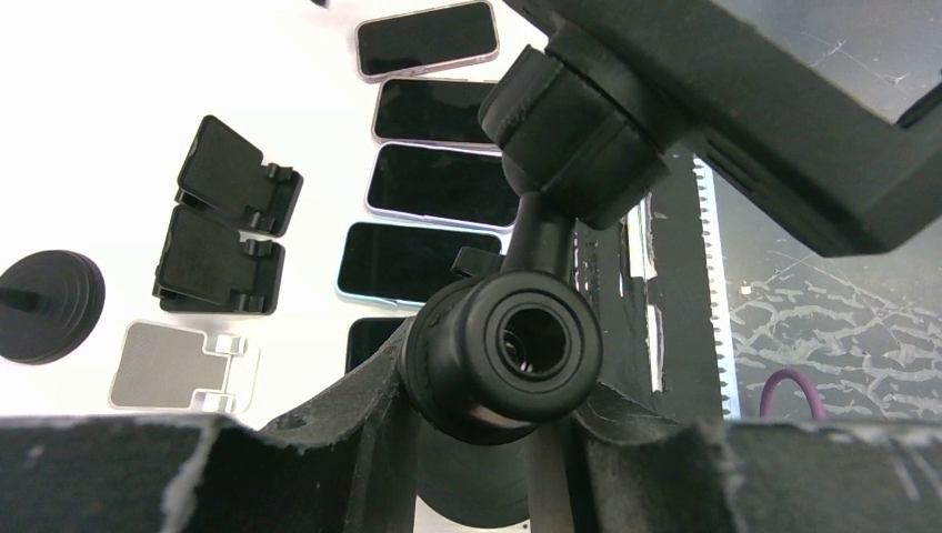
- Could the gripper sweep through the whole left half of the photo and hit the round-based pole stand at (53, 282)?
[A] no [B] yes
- B
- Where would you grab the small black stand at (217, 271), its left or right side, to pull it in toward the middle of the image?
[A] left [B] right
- B
